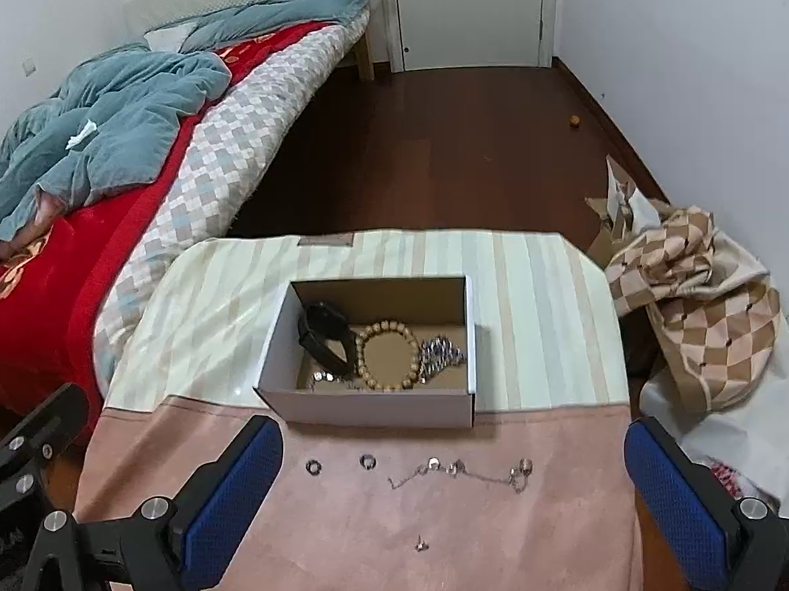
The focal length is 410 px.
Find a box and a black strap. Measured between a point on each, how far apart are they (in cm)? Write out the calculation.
Box: at (431, 304), depth: about 40.0 cm
Black strap: at (323, 322), depth: about 39.7 cm
Difference in the image plane: about 10.9 cm
Depth difference = 40.0 - 39.7 = 0.3 cm
Distance = sqrt(difference in the image plane^2 + depth difference^2) = sqrt(10.9^2 + 0.3^2) = 10.9 cm
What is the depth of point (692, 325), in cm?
70.4
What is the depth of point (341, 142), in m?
1.567
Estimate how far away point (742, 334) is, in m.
0.619
